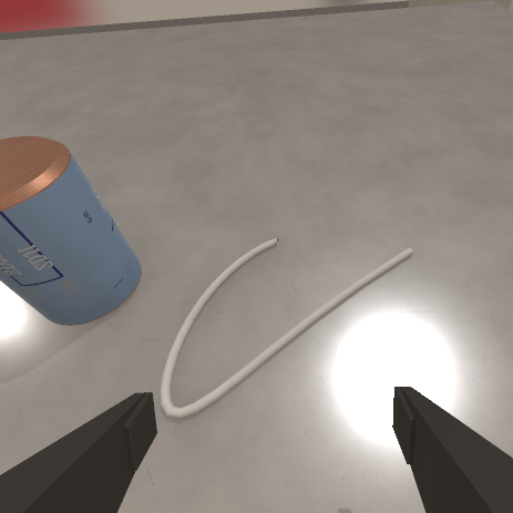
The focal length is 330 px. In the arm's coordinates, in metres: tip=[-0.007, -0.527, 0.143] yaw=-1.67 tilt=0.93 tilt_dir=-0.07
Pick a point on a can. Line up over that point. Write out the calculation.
Can: pixel (39, 227)
Where the gripper would land, going straight down: (287, 448)
Error right in the image ≈ -0.126 m
Error up in the image ≈ 0.089 m
Image right, in the arm's axes = (cos(yaw), sin(yaw)) = (cos(-1.67), sin(-1.67)) = (-0.099, -0.995)
Image up, in the arm's axes = (-sin(yaw), cos(yaw)) = (0.995, -0.099)
Move = error right * image right + error up * image up = -0.126 * (-0.099, -0.995) + 0.089 * (0.995, -0.099) = (0.101, 0.117) m
Target = tip + move = (-0.007, -0.527) + (0.101, 0.117) = (0.094, -0.410) m
Distance to move = sqrt(0.101^2 + 0.117^2) = 0.155 m
Already lined up (within 0.02 m)? 0.155 >= 0.02, so no
